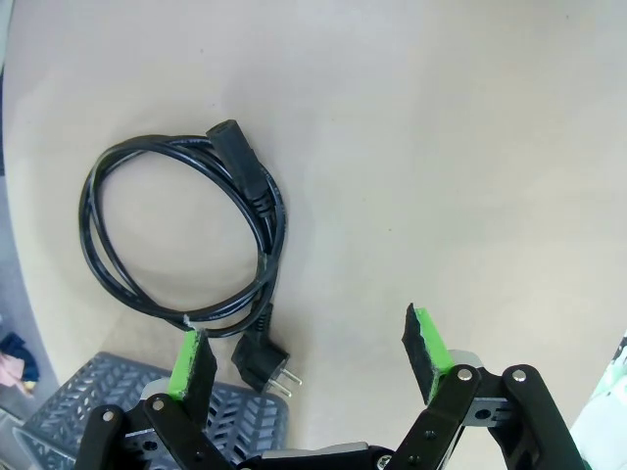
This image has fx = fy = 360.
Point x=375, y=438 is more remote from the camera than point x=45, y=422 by 4.2 inches.
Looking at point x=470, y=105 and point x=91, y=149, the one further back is point x=91, y=149.
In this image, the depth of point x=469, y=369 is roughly 3.8 inches.
